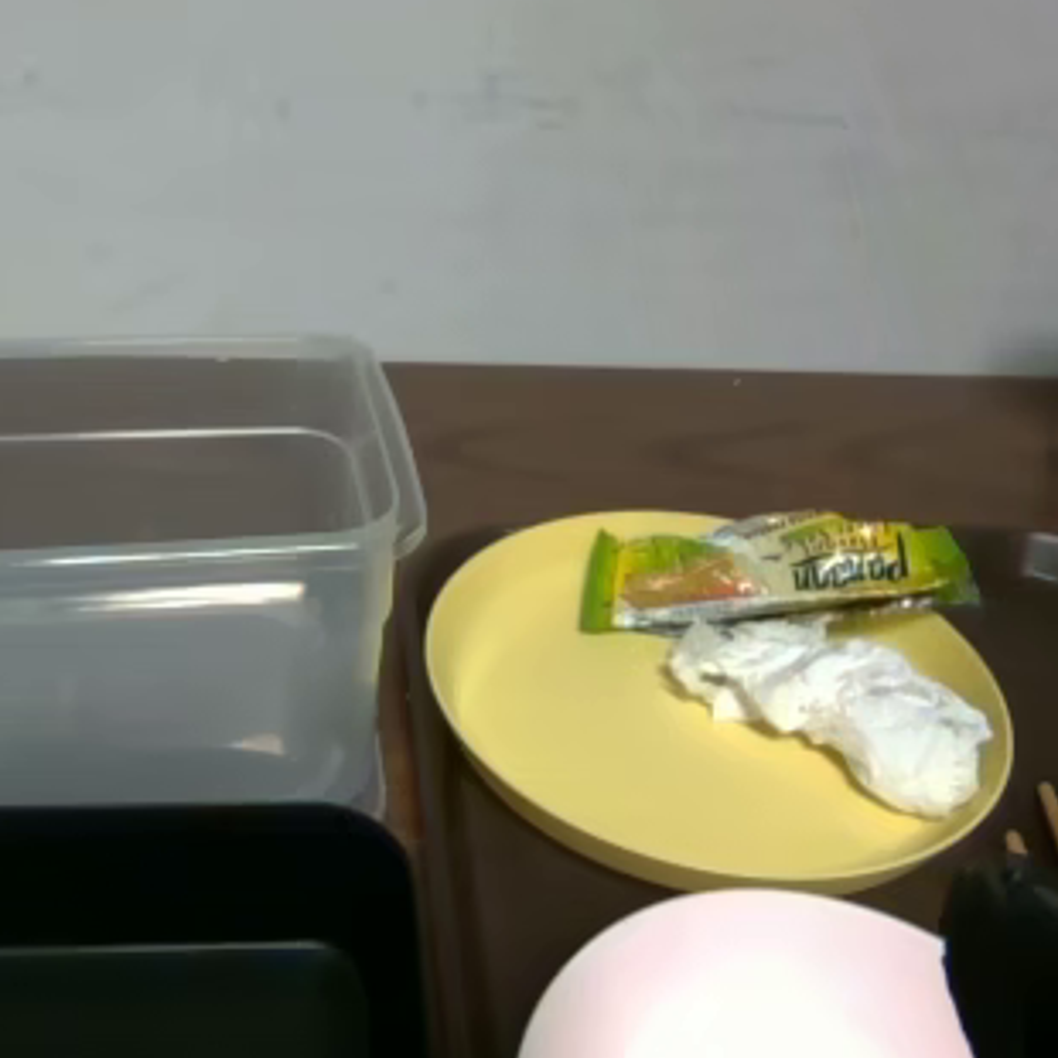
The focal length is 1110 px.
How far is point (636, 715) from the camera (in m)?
0.362
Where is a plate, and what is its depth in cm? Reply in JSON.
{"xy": [704, 803], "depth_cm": 33.1}
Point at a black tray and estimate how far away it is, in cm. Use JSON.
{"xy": [158, 953], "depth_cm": 28.0}
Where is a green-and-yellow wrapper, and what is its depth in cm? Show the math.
Position in the image: (790, 561)
Opposite edges: (585, 581), (959, 551)
Size in pixels = sqrt((959 - 585)^2 + (581 - 551)^2) = 375 px
Real size ≈ 13.3 cm
Distance = focal length * real size / size in pixels = 1110 * 13.3 / 375 = 39.4 cm
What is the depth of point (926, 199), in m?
0.582
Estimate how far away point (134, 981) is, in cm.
27.3
